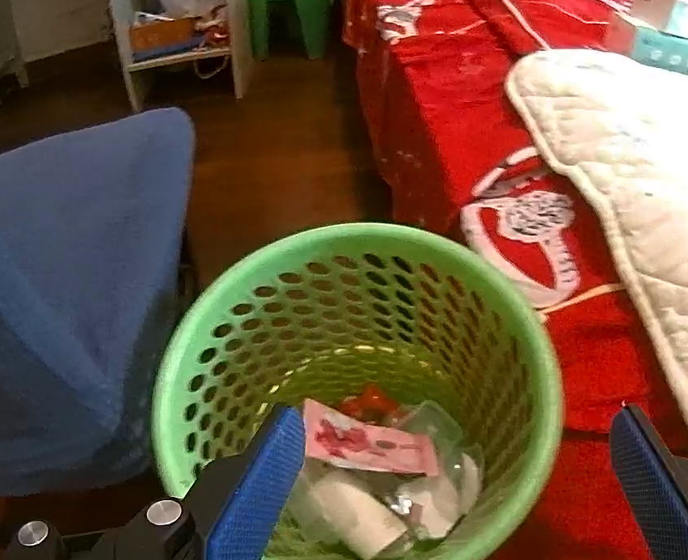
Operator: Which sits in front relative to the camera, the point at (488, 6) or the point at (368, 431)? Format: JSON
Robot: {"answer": "point at (368, 431)"}
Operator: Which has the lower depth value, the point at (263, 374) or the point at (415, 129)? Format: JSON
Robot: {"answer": "point at (263, 374)"}
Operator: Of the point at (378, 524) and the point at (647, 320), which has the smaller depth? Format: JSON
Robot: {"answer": "point at (647, 320)"}
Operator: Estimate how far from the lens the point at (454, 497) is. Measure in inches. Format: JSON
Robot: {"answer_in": 17.0}
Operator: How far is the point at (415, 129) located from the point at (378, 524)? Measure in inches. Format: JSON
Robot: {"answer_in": 17.1}
